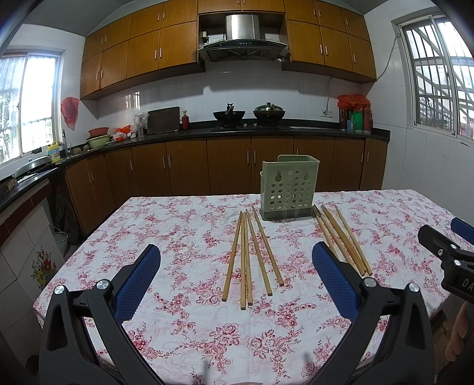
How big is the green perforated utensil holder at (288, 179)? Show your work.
True size ≈ 15.4 cm
Opposite edges: (289, 218), (290, 154)
Apparent size = √((290 - 289)² + (218 - 154)²) = 64 px
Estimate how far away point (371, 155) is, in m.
1.484
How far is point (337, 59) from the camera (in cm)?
130.5
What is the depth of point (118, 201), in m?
1.696
